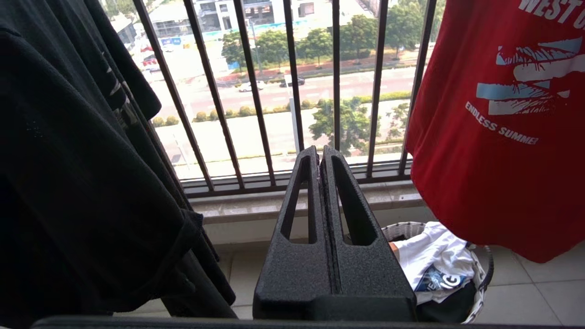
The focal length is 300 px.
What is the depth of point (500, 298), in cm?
111.3
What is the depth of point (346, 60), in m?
0.928
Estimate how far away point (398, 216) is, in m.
1.220
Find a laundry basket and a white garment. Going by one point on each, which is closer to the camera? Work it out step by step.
Laundry basket: at (409, 229), depth ~ 102.3 cm
White garment: at (435, 259), depth ~ 90.4 cm
Depths: 90.4 < 102.3
Answer: white garment
